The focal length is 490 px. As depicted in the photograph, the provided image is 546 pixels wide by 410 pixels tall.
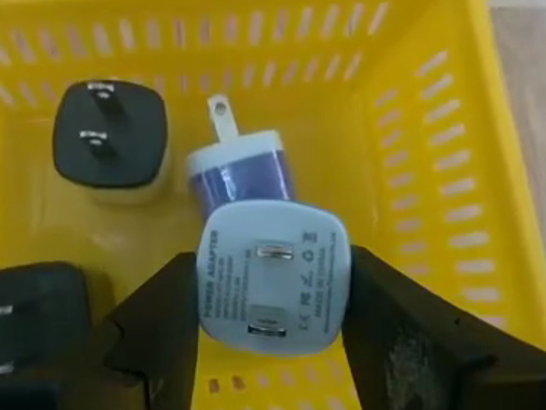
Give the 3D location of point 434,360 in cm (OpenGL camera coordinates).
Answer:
(2.1, -2.0, -6.8)

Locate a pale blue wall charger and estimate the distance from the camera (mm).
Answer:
[273, 291], 96 mm

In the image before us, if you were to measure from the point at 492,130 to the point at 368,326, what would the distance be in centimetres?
6.4

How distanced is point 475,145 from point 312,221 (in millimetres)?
57

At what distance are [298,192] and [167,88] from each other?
0.056m

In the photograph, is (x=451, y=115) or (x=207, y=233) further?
(x=451, y=115)

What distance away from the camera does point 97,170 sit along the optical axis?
0.407 ft

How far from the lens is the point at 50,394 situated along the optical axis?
0.113 ft

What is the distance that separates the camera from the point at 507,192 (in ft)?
0.394

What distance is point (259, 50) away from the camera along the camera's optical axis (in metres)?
0.142

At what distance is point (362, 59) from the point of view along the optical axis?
6.09 inches

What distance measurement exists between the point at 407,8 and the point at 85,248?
120 mm

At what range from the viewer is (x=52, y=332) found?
0.373 ft

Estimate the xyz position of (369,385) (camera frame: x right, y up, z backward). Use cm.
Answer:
(1.7, -3.1, -8.9)

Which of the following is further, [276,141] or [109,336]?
[276,141]

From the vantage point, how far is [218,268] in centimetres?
9.7

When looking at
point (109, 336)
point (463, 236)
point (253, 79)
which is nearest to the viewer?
point (109, 336)

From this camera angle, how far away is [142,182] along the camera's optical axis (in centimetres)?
12.6
